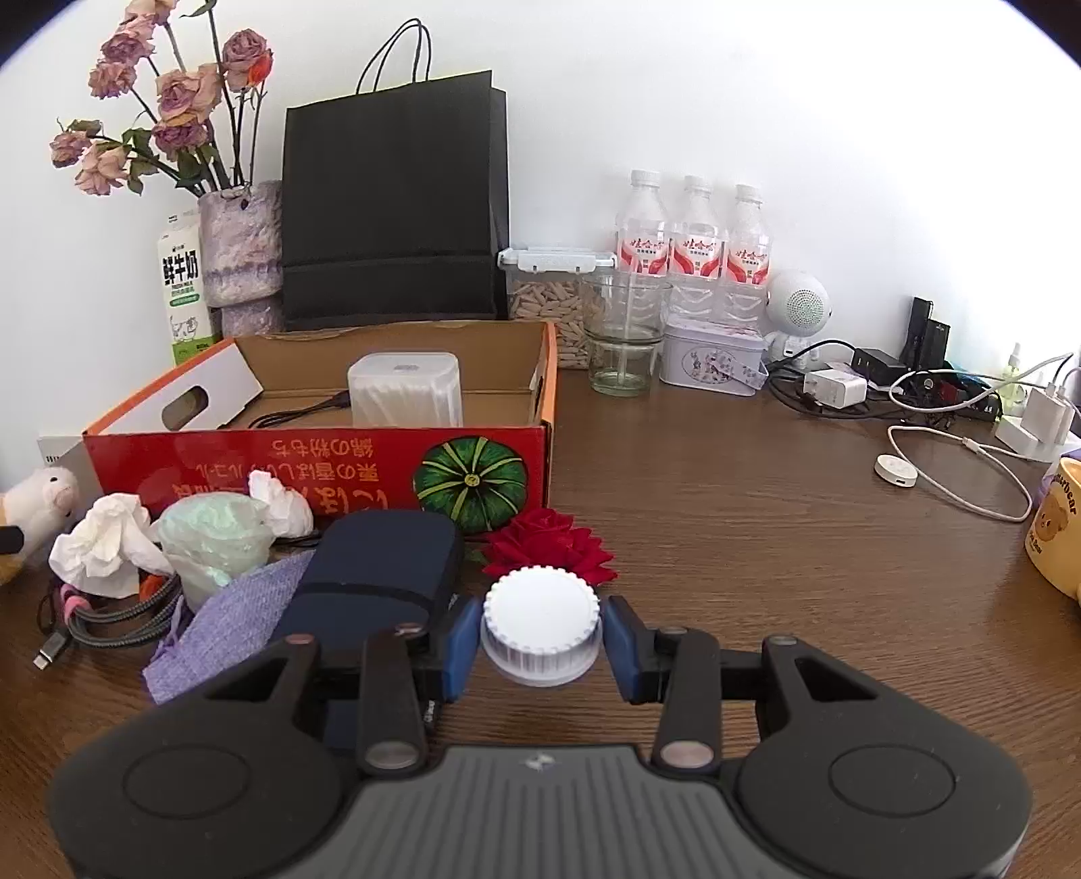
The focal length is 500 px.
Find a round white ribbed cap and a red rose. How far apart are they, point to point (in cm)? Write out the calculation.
Round white ribbed cap: at (542, 614), depth ≈ 12.6 cm
Red rose: at (542, 535), depth ≈ 22.3 cm
Gap across the image ≈ 1.1 cm
Depth gap = 22.3 − 12.6 = 9.7 cm
Straight-line distance = √(gap across the image² + depth gap²) = √(1.1² + 9.7²) = 9.8 cm
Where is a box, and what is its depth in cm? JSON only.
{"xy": [182, 437], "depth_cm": 23.8}
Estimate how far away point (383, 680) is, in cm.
7.4
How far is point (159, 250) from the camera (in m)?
0.475
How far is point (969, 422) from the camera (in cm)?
48.0
